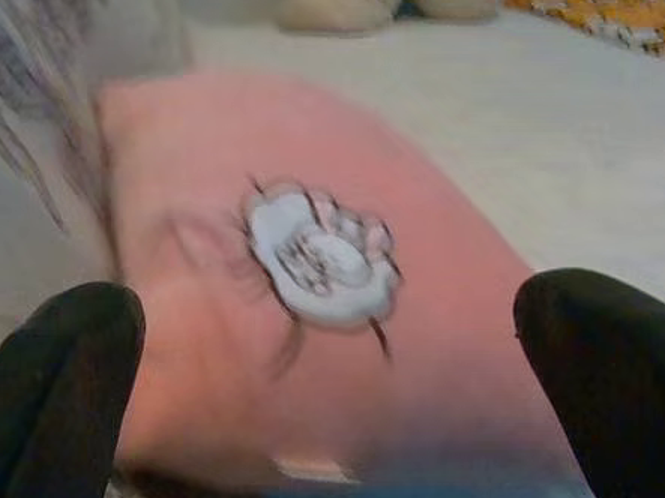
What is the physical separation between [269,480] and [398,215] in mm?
137

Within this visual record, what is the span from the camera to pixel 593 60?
0.995 metres

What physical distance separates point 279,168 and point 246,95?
0.107 m

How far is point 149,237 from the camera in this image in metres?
0.259

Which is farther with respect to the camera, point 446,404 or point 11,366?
point 446,404

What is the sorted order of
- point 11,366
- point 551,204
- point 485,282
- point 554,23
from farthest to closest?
point 554,23 → point 551,204 → point 485,282 → point 11,366

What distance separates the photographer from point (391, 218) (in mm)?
293

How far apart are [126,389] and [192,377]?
0.119 m

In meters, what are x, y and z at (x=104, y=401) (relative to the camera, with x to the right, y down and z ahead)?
(-0.032, 0.021, 0.083)

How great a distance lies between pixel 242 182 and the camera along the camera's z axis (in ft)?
0.936

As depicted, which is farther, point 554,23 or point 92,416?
point 554,23

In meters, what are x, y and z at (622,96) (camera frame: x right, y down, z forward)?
(0.400, -0.211, 0.875)

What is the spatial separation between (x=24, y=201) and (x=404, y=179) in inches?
7.41

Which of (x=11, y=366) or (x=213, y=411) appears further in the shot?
(x=213, y=411)

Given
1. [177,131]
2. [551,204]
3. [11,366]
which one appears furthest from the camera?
[551,204]

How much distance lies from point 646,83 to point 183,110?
78.2 cm

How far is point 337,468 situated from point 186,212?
0.124 meters

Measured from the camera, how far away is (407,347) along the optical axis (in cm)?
24.6

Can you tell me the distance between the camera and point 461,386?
0.818 ft

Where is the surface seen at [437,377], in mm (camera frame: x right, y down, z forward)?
(41, 51, 246)

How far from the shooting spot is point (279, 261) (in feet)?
0.812

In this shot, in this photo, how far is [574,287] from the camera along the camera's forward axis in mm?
94

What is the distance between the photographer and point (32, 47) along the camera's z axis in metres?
0.324
